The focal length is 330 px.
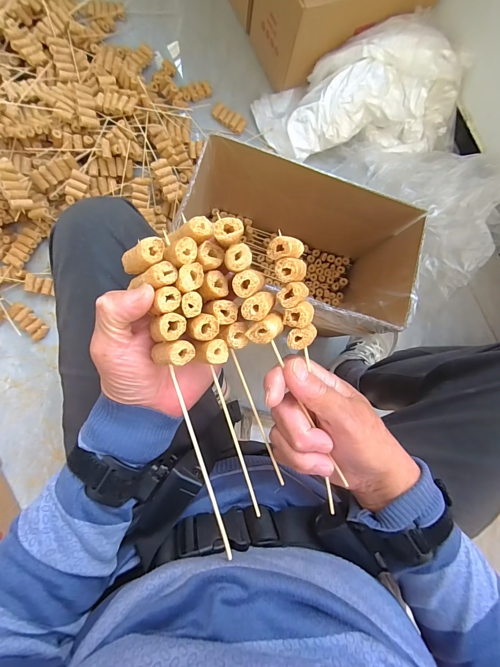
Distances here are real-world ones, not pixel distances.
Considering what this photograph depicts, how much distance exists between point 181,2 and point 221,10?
10.8 centimetres

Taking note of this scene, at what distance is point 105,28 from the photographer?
775 mm

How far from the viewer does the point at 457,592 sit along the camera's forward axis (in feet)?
0.87

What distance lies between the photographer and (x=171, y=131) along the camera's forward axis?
0.77 metres

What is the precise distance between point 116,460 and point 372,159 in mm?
847

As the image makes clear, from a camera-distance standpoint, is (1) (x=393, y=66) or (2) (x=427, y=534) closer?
(2) (x=427, y=534)

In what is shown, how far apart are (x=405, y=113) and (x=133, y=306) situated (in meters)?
0.87

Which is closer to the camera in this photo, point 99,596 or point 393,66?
point 99,596

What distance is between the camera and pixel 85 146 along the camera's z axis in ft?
2.31

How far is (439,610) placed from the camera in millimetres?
273

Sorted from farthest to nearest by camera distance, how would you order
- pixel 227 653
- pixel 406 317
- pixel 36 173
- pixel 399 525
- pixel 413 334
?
1. pixel 413 334
2. pixel 36 173
3. pixel 406 317
4. pixel 399 525
5. pixel 227 653

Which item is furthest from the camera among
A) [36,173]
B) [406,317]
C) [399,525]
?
[36,173]

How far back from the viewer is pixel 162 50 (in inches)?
31.63

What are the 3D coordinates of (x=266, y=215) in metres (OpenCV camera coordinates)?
(0.037, -0.260, 0.705)

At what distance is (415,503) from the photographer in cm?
26.1

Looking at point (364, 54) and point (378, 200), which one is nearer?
point (378, 200)

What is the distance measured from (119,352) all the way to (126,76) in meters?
0.81

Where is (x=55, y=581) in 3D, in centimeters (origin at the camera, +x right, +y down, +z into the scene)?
(-14.5, 18.5, 24.7)

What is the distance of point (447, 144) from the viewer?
2.772 ft

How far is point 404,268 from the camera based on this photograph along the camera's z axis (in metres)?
0.54

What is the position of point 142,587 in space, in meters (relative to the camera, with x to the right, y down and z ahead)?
(-0.080, 0.187, 0.246)

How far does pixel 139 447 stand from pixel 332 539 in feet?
0.61

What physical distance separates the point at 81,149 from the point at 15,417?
2.040 ft
